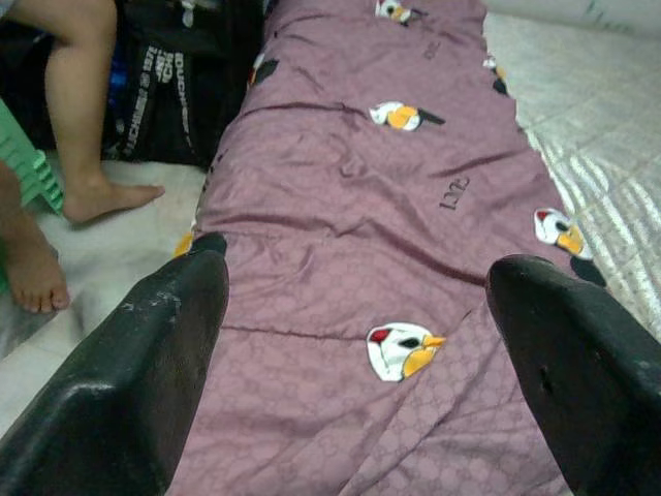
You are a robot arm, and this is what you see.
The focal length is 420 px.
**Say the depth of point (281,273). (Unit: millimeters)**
448

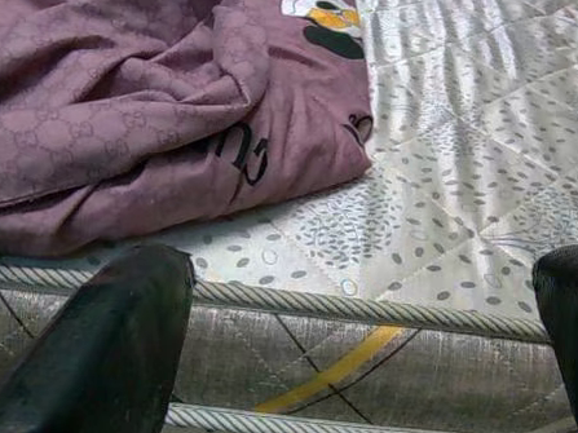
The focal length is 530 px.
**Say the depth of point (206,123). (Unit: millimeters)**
263

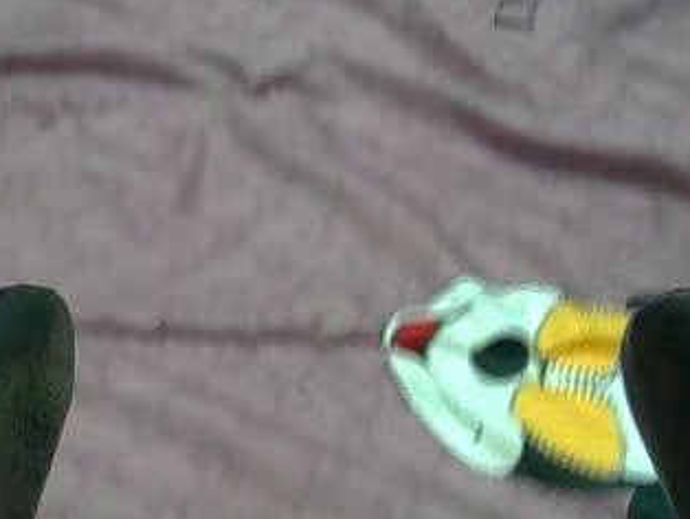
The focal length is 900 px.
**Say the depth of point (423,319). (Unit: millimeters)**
311

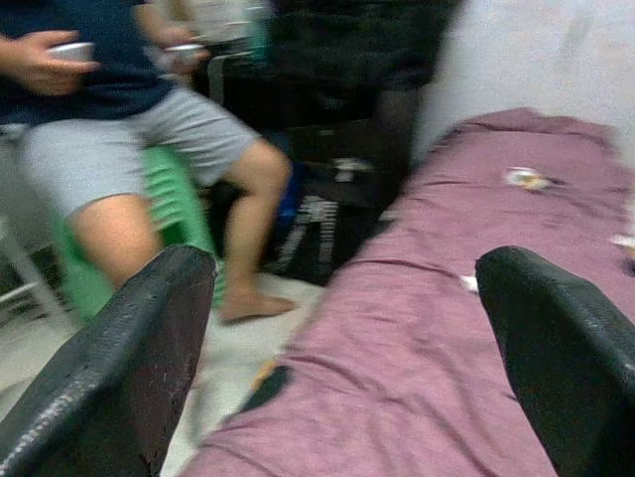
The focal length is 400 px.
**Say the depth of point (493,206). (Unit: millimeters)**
932

